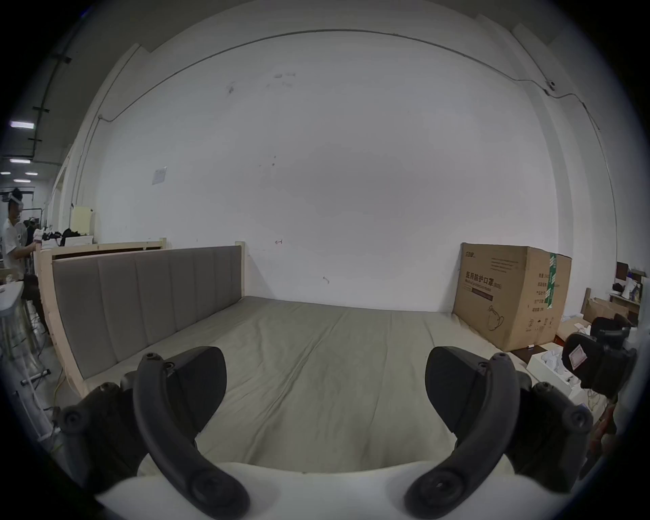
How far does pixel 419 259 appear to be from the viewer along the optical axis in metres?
1.17

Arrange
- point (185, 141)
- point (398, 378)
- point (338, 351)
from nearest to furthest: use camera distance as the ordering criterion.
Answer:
point (398, 378) < point (338, 351) < point (185, 141)

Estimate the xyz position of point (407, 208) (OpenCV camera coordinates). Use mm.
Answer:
(536, -344, 1152)

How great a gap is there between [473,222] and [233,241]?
1746 millimetres

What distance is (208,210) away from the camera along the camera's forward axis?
1.30 metres

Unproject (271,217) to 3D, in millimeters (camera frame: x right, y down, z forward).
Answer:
(-364, -295, 1253)

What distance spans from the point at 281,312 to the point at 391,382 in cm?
72.4

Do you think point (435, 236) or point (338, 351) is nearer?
point (338, 351)

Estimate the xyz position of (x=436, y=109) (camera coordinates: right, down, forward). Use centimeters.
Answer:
(87.2, -119.2, 103.6)

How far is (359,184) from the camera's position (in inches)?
46.17

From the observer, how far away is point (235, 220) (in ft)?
4.21

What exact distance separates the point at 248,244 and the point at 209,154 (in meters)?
0.89

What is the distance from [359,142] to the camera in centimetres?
114.2

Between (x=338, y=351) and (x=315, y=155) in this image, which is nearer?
(x=338, y=351)

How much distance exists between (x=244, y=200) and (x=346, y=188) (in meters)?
0.72

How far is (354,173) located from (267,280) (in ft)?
3.05

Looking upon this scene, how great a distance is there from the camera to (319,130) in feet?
3.81

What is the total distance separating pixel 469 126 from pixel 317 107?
1.24m

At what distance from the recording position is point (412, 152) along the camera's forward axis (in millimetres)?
1106

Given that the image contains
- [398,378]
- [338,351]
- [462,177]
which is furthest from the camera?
[462,177]

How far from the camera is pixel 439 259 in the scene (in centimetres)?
115.7

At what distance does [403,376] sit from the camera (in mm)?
527
